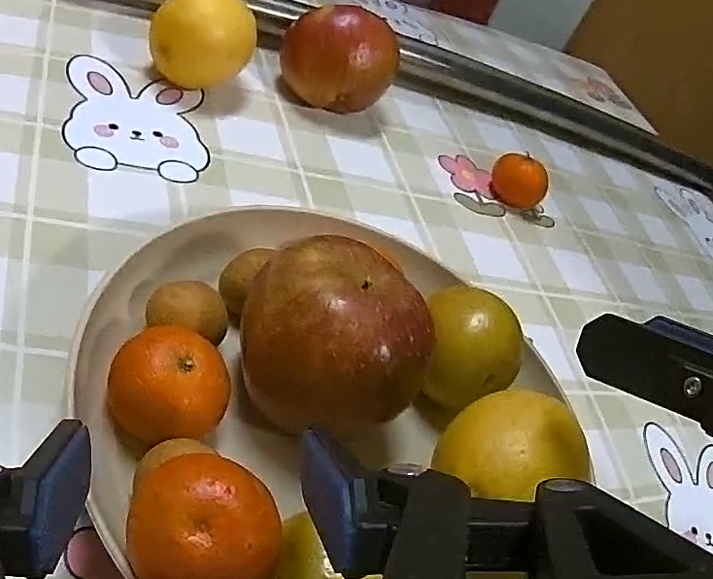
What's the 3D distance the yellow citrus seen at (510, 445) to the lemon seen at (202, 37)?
24.4 centimeters

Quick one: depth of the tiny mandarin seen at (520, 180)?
42.5 centimeters

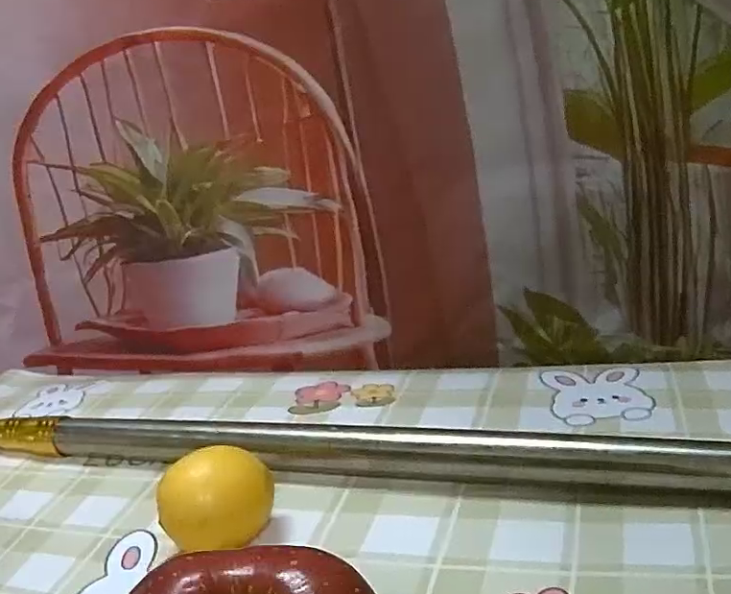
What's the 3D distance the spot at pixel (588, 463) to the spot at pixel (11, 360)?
76.9 centimeters

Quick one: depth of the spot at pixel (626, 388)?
46.9 centimeters

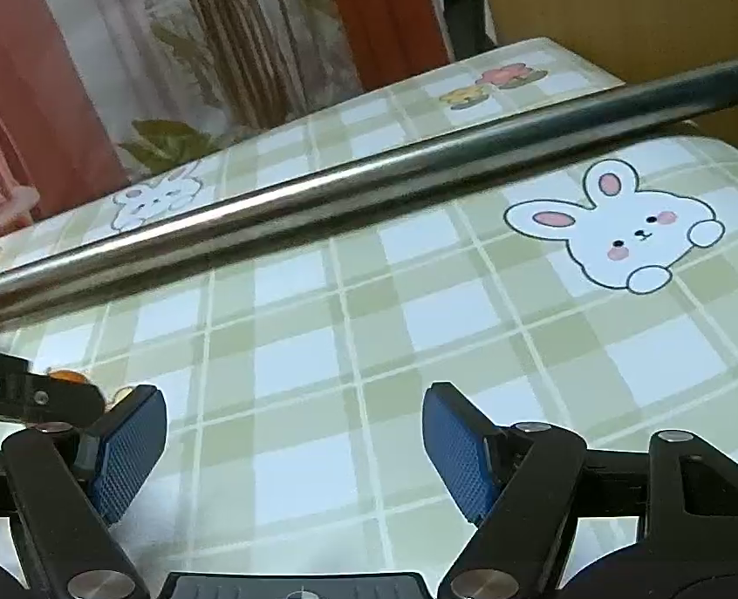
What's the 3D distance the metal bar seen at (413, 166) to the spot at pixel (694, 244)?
14.5 centimeters

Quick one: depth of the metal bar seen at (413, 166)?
32.5 centimeters

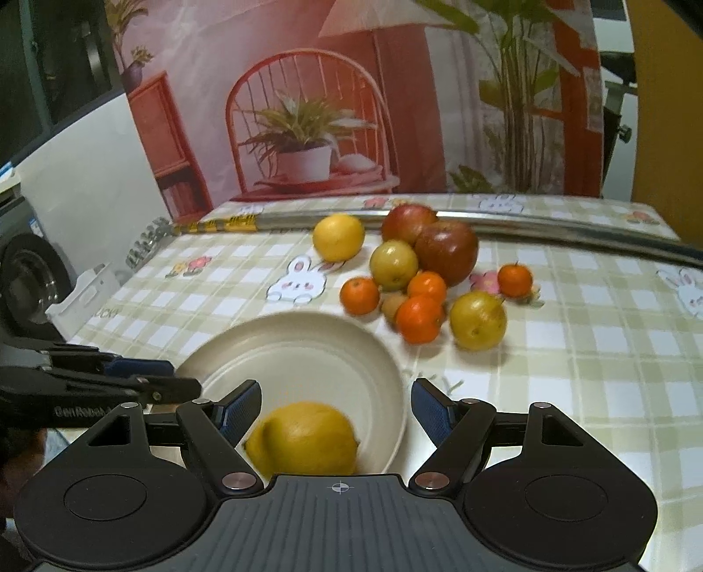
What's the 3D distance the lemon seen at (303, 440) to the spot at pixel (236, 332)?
15.9 centimeters

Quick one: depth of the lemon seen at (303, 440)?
15.5 centimeters

